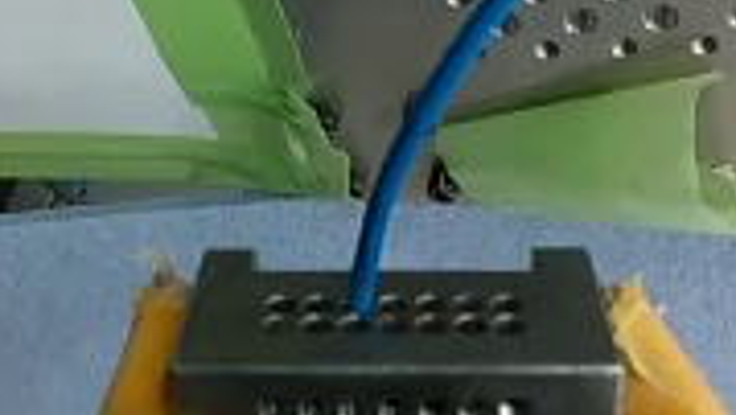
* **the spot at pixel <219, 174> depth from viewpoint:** 16.4 inches.
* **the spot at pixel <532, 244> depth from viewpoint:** 16.0 inches.
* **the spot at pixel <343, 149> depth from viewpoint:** 15.1 inches.
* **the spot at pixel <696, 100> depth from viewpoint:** 13.1 inches.
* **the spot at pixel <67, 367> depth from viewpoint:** 18.7 inches.
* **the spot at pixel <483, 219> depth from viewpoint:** 15.7 inches.
